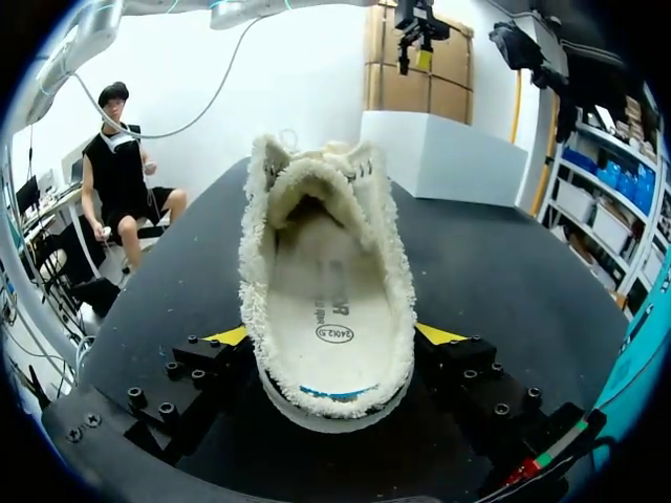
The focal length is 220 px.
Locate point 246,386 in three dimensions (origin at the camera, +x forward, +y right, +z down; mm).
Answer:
(95, -49, 74)

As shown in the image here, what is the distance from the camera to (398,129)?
1.206 ft

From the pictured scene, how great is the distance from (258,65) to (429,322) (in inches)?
63.01

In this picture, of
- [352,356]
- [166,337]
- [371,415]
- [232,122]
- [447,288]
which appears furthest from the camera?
[232,122]

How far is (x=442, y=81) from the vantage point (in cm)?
105.0

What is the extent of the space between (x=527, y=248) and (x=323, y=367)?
1.077ft

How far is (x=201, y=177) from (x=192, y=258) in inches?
60.79

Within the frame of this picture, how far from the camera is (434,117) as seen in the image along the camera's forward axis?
0.270 m

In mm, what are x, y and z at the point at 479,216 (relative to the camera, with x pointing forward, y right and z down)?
(310, 234, -54)

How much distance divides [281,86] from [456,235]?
1420 mm

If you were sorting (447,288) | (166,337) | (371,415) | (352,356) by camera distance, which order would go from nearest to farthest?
(371,415)
(352,356)
(166,337)
(447,288)

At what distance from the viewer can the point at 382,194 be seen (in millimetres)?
109

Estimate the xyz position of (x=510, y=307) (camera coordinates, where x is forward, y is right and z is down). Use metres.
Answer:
(0.147, 0.153, 0.052)

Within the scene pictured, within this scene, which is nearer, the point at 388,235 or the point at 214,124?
the point at 388,235

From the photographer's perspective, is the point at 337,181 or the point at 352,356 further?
the point at 337,181

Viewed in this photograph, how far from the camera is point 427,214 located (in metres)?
0.295

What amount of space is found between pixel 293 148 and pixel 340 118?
368mm

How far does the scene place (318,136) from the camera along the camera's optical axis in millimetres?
1321

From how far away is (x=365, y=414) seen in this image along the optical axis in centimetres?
6.2

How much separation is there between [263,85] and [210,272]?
57.06 inches

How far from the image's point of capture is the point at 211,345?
7.3 centimetres

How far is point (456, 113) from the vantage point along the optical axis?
117.1 centimetres

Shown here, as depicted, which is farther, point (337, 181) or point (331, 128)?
point (331, 128)
